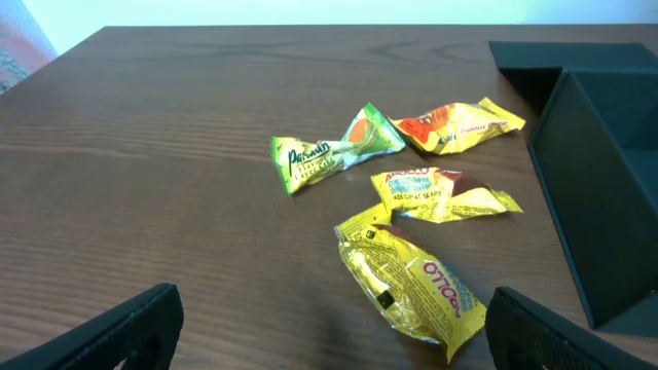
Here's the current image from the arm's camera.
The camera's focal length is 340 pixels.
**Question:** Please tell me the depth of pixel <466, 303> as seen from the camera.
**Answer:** I'd say 20.2 centimetres.

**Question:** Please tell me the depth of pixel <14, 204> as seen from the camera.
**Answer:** I'd say 31.5 centimetres.

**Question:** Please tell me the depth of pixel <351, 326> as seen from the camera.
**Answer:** I'd say 21.9 centimetres.

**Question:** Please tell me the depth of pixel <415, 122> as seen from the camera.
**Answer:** I'd say 31.3 centimetres.

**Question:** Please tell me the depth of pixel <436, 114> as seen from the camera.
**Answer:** I'd say 31.5 centimetres.

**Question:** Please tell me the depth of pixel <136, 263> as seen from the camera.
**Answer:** I'd say 26.2 centimetres.

